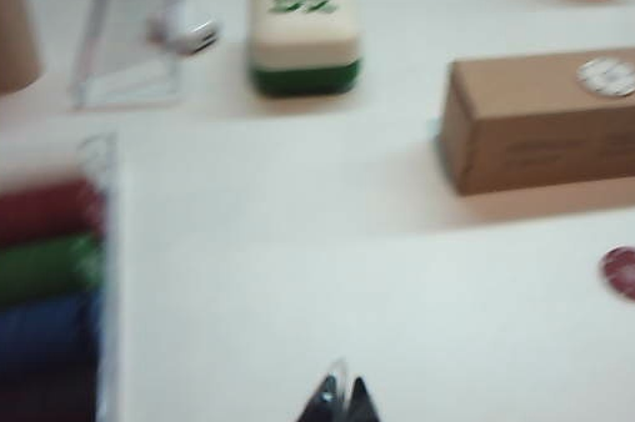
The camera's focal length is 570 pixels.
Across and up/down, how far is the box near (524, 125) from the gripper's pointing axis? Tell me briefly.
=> Move the gripper 8.7 centimetres right and 6.7 centimetres down.
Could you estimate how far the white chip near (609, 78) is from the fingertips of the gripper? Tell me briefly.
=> roughly 33.7 centimetres
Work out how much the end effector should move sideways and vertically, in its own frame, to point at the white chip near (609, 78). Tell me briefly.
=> Shift 14.8 centimetres right and 4.8 centimetres down.
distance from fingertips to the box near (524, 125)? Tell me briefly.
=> About 28.6 centimetres.
